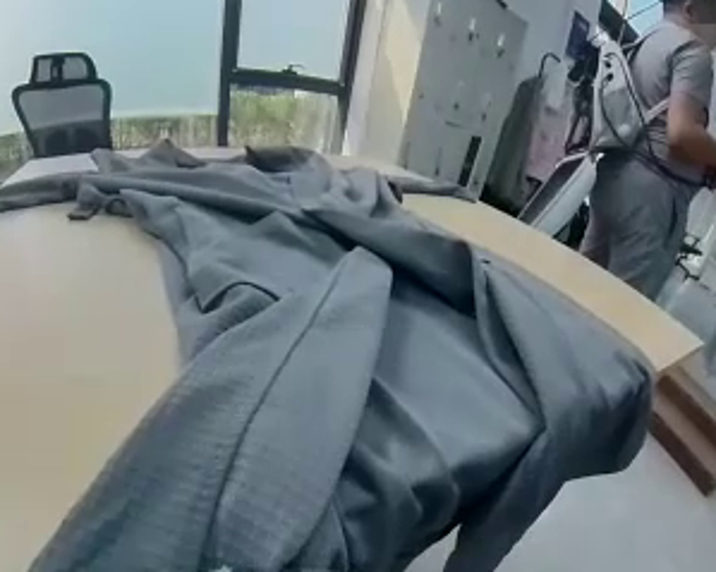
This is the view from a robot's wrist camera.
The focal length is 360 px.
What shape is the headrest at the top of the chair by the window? It is roughly a rectangle with rounded corners.
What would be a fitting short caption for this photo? Clothing spread over an office table
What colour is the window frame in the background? Dark grey or black
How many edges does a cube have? Twelve
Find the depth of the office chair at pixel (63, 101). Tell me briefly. Approximately 55.8 in.
